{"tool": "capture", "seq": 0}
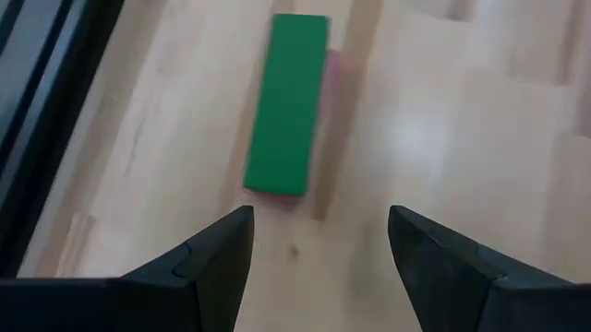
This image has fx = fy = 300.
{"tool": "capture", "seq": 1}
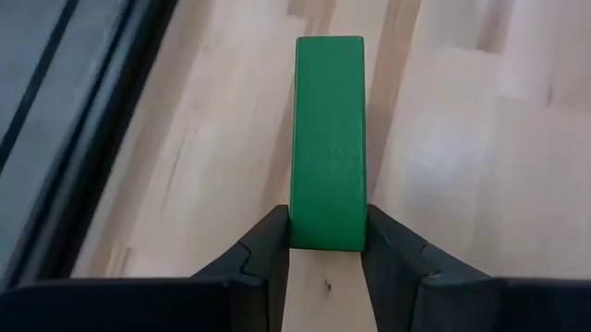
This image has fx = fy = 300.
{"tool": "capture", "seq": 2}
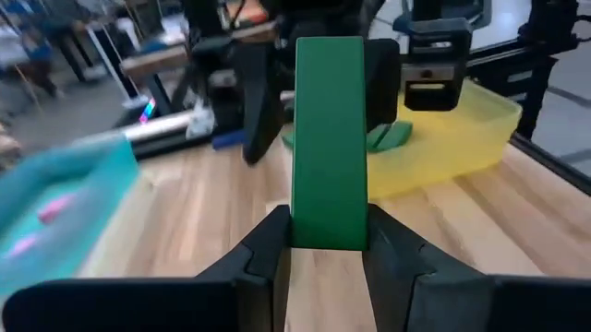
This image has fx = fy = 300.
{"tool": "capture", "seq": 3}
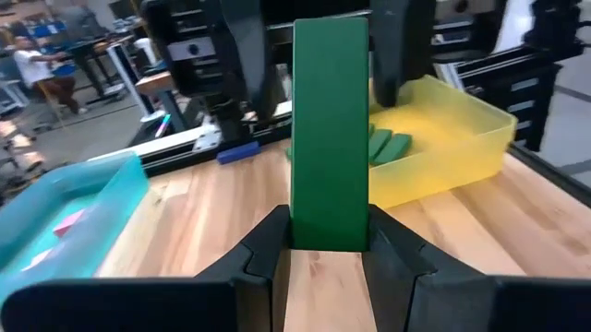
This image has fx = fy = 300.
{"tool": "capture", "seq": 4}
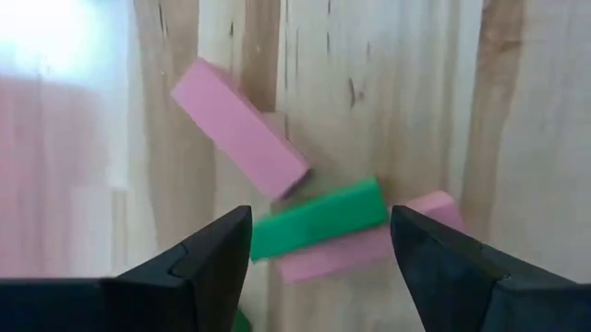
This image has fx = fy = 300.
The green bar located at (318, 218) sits 116 millimeters from the camera.
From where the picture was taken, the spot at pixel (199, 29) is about 150 millimeters away.
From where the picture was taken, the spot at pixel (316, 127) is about 141 millimeters away.
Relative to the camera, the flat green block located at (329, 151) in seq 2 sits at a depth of 94 millimeters.
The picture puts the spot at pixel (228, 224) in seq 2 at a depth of 360 millimeters.
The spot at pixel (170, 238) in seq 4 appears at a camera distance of 165 millimeters.
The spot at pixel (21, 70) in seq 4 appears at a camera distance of 179 millimeters.
